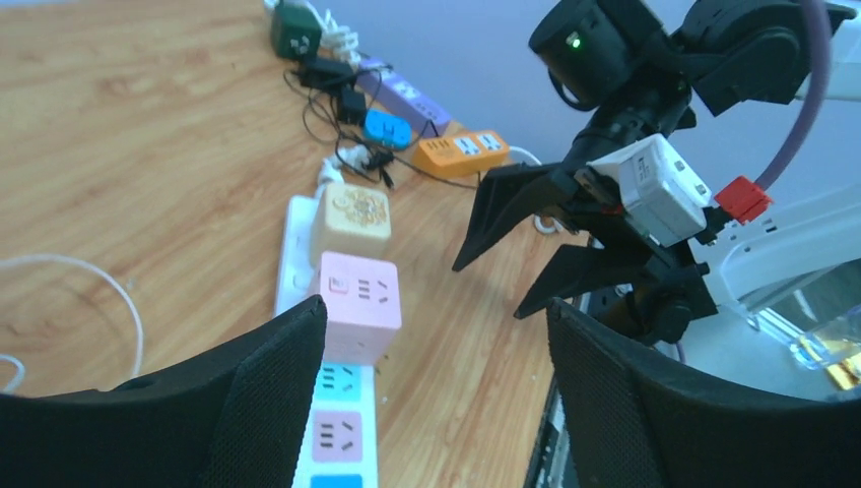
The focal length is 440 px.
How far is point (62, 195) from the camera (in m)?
0.357
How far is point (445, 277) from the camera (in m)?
0.487
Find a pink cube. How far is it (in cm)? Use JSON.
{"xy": [353, 284], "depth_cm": 31.4}
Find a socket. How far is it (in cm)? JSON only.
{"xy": [336, 429], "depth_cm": 30.2}
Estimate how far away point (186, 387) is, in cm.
7.2
